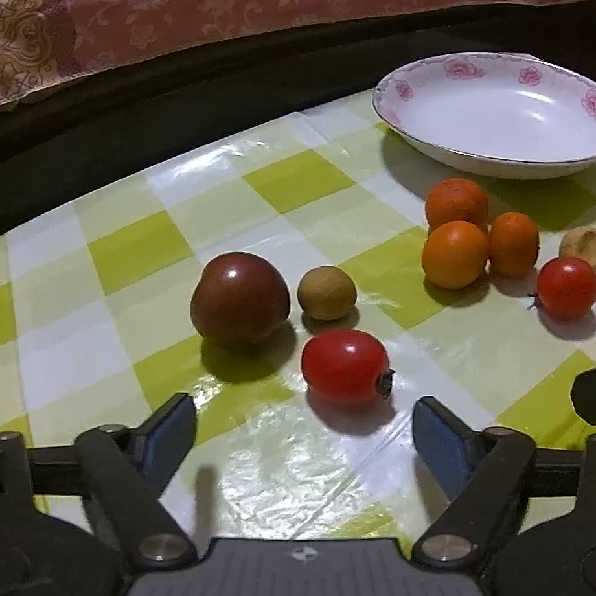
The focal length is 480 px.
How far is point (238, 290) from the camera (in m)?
0.192
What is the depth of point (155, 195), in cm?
31.1
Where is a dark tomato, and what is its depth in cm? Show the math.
Pixel: (240, 299)
Edge pixels: (222, 348), (261, 257)
Span in the image = sqrt((261 - 222)**2 + (348 - 257)**2) = 99 px
True span ~ 4.1 cm
Distance from the camera = focal length * true span / span in the image = 480 * 4.1 / 99 = 19.9 cm
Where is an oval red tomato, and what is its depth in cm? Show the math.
Pixel: (346, 367)
Edge pixels: (305, 380), (388, 358)
Span in the image = sqrt((388 - 305)**2 + (380 - 358)**2) = 86 px
True span ~ 3.2 cm
Distance from the camera = focal length * true span / span in the image = 480 * 3.2 / 86 = 17.9 cm
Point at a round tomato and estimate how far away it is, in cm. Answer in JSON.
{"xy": [567, 287], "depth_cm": 18.7}
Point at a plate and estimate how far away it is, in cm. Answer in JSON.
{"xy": [501, 160], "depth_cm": 23.5}
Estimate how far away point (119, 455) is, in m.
0.087
